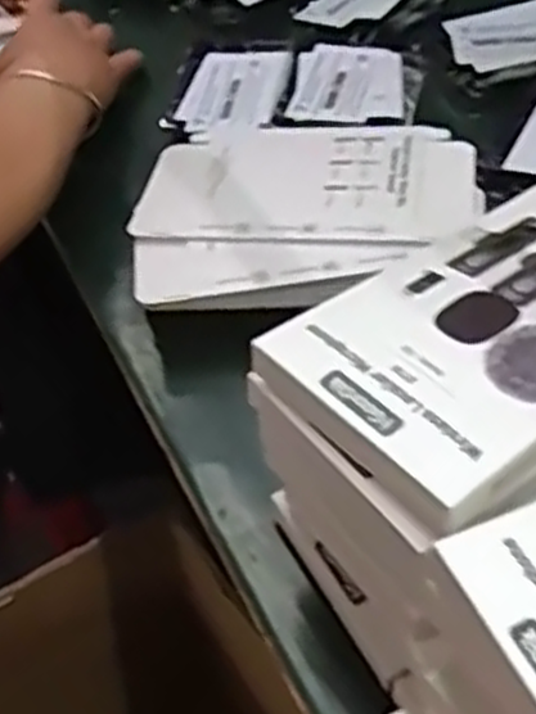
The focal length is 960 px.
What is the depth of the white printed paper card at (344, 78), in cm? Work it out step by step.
Edges: (285, 108), (404, 113)
Actual span: about 8.0 cm
Apparent span = sqrt((404 - 285)^2 + (113 - 108)^2) = 119 px
Distance = focal length * actual span / apparent span = 960 * 8.0 / 119 = 64.5 cm
